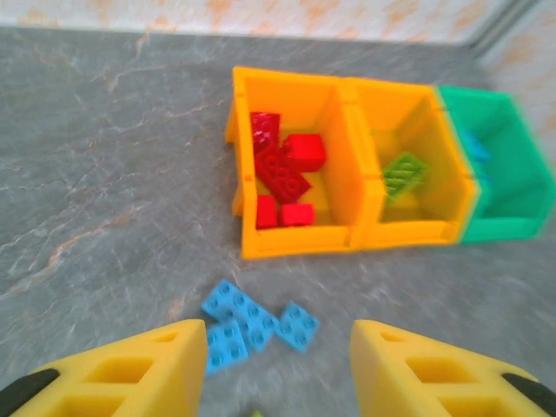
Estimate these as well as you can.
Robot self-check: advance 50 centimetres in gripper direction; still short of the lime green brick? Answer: No.
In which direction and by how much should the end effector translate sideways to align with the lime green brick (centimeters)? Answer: Right: 14.2 centimetres.
